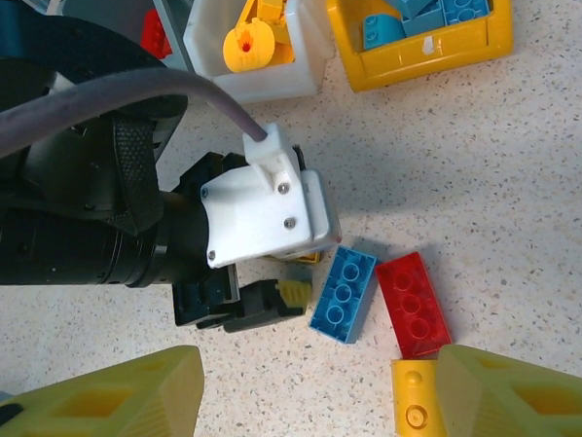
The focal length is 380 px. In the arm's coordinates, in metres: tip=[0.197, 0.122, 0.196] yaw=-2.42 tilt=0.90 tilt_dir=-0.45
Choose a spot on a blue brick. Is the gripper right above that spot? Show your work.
Blue brick: at (338, 318)
Where the gripper would land: (441, 360)
Offset right in the image ≈ -0.065 m
Offset up in the image ≈ 0.028 m
Image right, in the arm's axes = (cos(yaw), sin(yaw)) = (cos(-2.42), sin(-2.42)) = (-0.751, -0.661)
Image up, in the arm's axes = (-sin(yaw), cos(yaw)) = (0.661, -0.751)
Move = offset right × image right + offset up × image up = -0.065 × (-0.751, -0.661) + 0.028 × (0.661, -0.751) = (0.067, 0.022) m
New position = tip + move = (0.197, 0.122) + (0.067, 0.022) = (0.264, 0.144) m
Distance to move = √(0.067² + 0.022²) = 0.071 m
Lined up (within 0.02 m)? 0.071 ≥ 0.02, so no
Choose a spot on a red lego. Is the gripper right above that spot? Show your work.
Red lego: at (416, 315)
Where the gripper would land: (441, 360)
Offset right in the image ≈ -0.010 m
Offset up in the image ≈ 0.027 m
Image right, in the arm's axes = (cos(yaw), sin(yaw)) = (cos(-2.42), sin(-2.42)) = (-0.751, -0.661)
Image up, in the arm's axes = (-sin(yaw), cos(yaw)) = (0.661, -0.751)
Move = offset right × image right + offset up × image up = -0.010 × (-0.751, -0.661) + 0.027 × (0.661, -0.751) = (0.025, -0.014) m
New position = tip + move = (0.197, 0.122) + (0.025, -0.014) = (0.222, 0.108) m
Distance to move = √(0.025² + (-0.014)²) = 0.029 m
Lined up (within 0.02 m)? 0.029 ≥ 0.02, so no
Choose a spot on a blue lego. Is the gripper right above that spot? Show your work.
Blue lego: at (429, 19)
Where the gripper would land: (441, 360)
Offset right in the image ≈ 0.025 m, after correcting for the viewing angle (in raw pixels, the point is left of the landing spot)
Offset up in the image ≈ 0.257 m
Image right, in the arm's axes = (cos(yaw), sin(yaw)) = (cos(-2.42), sin(-2.42)) = (-0.751, -0.661)
Image up, in the arm's axes = (-sin(yaw), cos(yaw)) = (0.661, -0.751)
Move = offset right × image right + offset up × image up = 0.025 × (-0.751, -0.661) + 0.257 × (0.661, -0.751) = (0.151, -0.210) m
New position = tip + move = (0.197, 0.122) + (0.151, -0.210) = (0.348, -0.088) m
Distance to move = √(0.151² + (-0.210)²) = 0.259 m
Lined up (within 0.02 m)? 0.259 ≥ 0.02, so no
